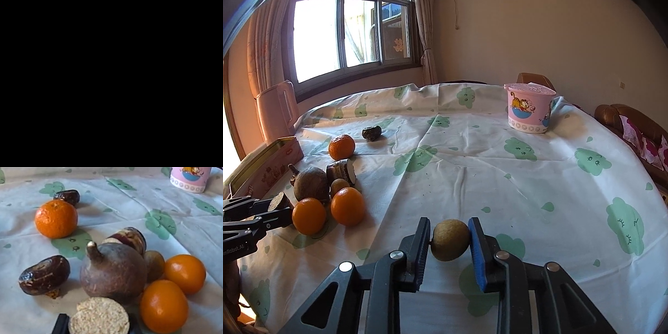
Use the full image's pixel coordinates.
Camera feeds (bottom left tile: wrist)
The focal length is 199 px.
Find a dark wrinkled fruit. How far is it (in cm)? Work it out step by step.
Pixel: (44, 275)
Edges: (24, 292), (70, 267)
Size in the image = sqrt((70 - 24)^2 + (292 - 267)^2) = 52 px
Real size: about 3.9 cm
Distance = focal length * real size / size in the image = 199 * 3.9 / 52 = 14.9 cm
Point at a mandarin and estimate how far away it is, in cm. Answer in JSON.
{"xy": [56, 218], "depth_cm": 19.5}
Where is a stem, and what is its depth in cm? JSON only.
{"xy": [93, 251], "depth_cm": 12.2}
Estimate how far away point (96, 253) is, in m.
0.123
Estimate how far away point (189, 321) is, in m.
0.144
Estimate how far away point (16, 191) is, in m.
0.307
